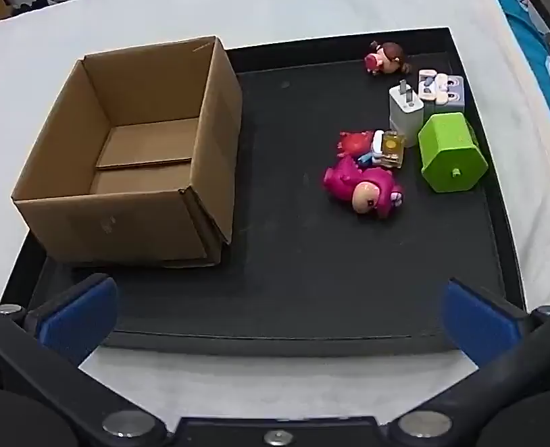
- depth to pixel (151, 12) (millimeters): 695
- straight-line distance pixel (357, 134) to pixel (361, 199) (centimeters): 7
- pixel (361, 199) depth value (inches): 16
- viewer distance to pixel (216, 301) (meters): 0.39
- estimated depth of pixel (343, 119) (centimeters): 49
